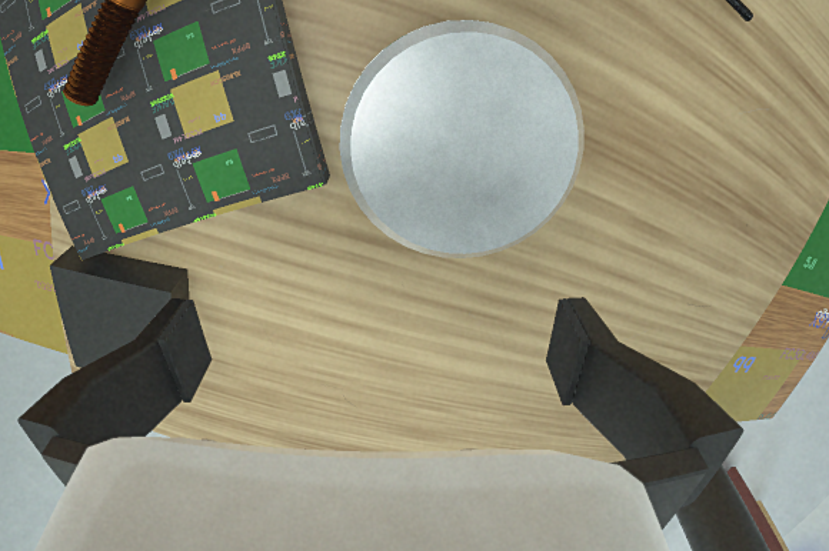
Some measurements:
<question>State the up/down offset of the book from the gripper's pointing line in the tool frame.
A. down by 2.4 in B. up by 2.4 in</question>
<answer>B. up by 2.4 in</answer>
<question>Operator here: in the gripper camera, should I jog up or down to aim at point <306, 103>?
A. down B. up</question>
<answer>B. up</answer>
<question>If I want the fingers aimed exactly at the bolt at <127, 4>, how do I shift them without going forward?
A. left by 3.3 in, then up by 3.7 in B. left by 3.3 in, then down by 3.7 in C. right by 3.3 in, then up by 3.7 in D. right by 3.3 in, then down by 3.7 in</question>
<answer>A. left by 3.3 in, then up by 3.7 in</answer>
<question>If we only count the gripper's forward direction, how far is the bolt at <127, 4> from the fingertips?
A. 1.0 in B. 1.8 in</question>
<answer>B. 1.8 in</answer>
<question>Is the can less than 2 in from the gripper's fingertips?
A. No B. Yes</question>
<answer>A. No</answer>
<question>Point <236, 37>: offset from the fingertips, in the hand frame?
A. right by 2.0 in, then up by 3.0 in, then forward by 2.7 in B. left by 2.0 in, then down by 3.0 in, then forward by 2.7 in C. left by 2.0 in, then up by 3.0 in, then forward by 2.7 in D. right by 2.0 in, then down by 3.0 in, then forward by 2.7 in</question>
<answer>C. left by 2.0 in, then up by 3.0 in, then forward by 2.7 in</answer>
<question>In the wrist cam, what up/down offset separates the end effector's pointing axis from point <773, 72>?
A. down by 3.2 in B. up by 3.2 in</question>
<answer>B. up by 3.2 in</answer>
